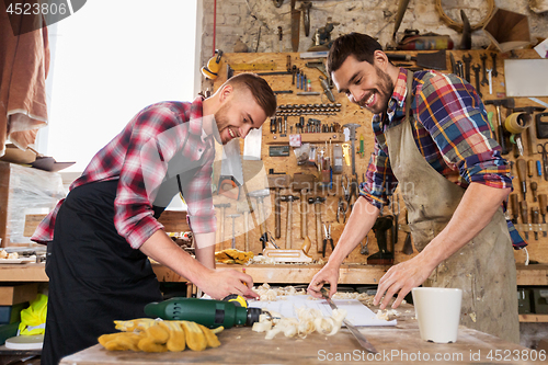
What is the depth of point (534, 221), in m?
3.209
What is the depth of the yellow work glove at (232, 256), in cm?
263.7
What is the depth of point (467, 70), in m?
3.451
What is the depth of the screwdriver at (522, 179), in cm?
323.2
